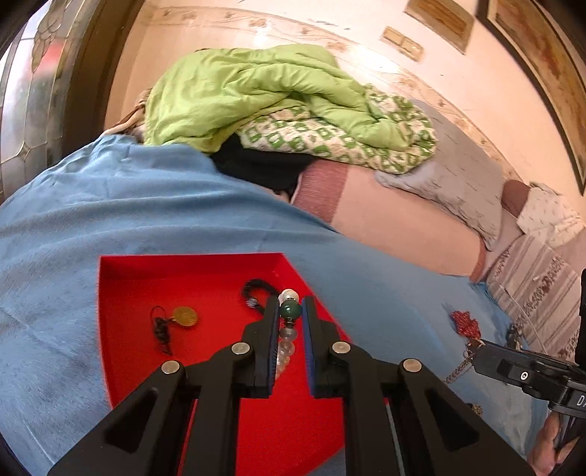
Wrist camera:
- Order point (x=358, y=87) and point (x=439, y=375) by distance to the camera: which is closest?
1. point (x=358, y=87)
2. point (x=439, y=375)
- 2
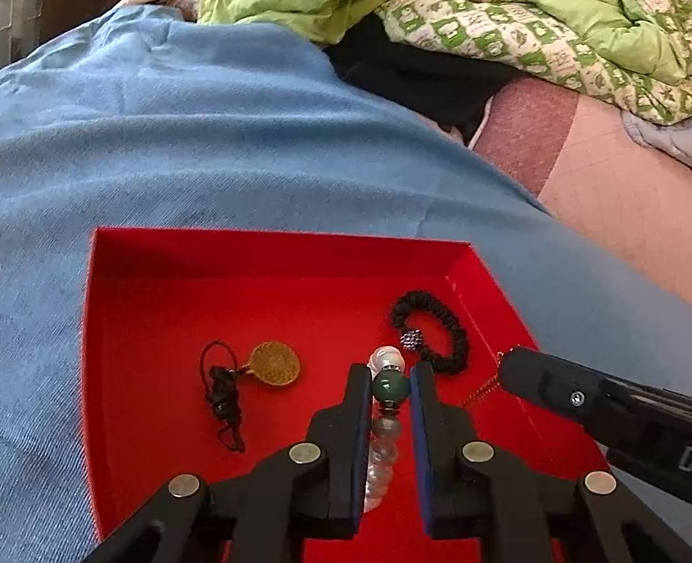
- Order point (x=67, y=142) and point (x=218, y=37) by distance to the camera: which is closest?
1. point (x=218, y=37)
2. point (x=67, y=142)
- 2
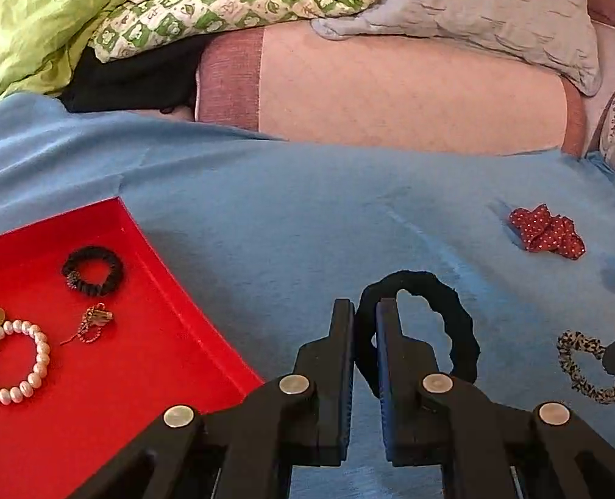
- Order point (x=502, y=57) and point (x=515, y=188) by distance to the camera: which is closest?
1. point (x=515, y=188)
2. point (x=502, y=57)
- 1
